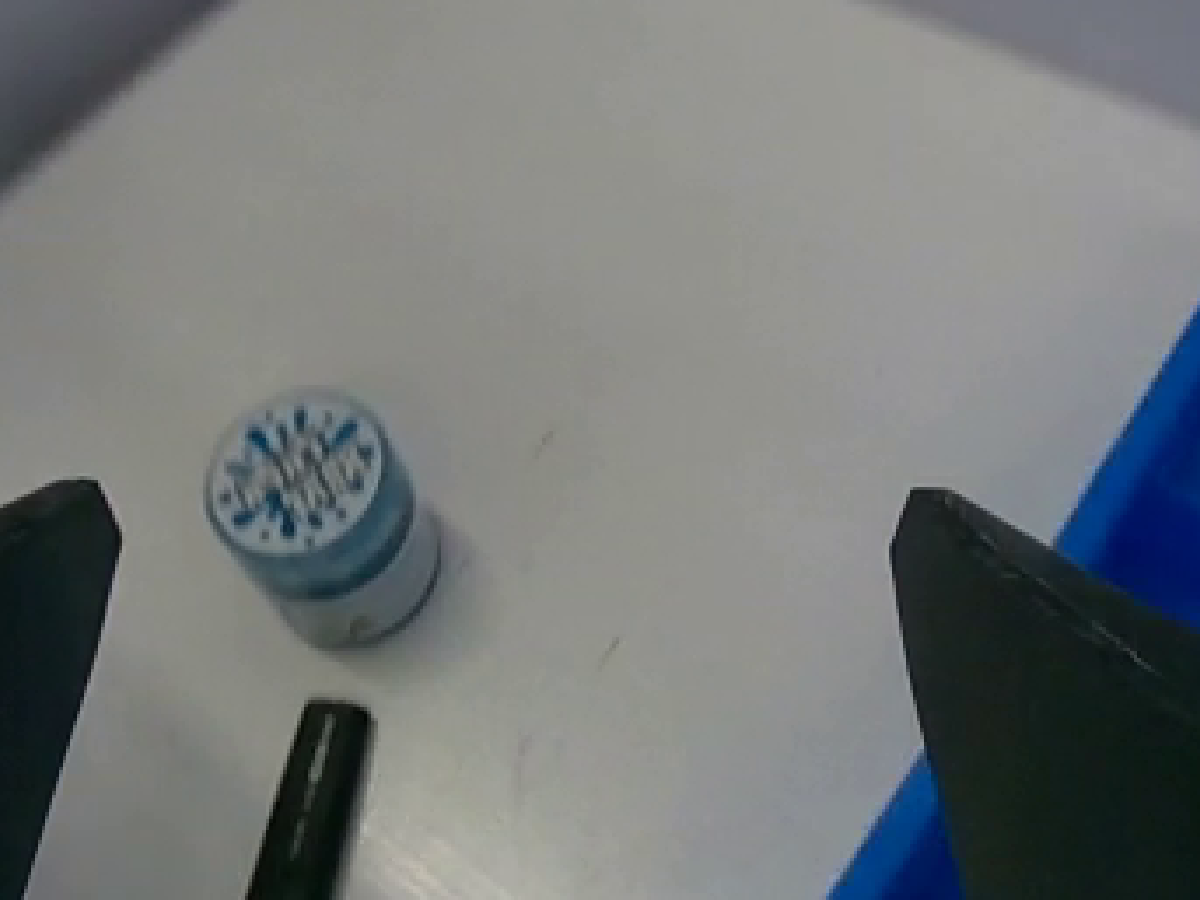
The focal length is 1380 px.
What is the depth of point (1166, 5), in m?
0.53
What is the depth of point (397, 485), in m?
0.45
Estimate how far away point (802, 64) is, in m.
0.61
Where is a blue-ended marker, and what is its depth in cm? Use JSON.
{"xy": [320, 793], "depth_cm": 44.3}
